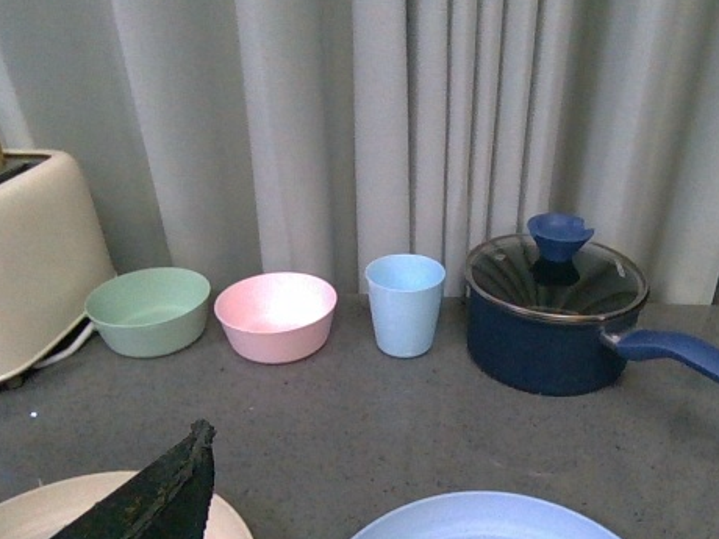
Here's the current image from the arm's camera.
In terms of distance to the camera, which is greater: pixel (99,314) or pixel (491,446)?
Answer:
Pixel (99,314), I'd say.
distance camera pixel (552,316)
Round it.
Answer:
It's 50 centimetres away.
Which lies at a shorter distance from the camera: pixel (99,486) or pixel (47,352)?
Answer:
I'd say pixel (99,486).
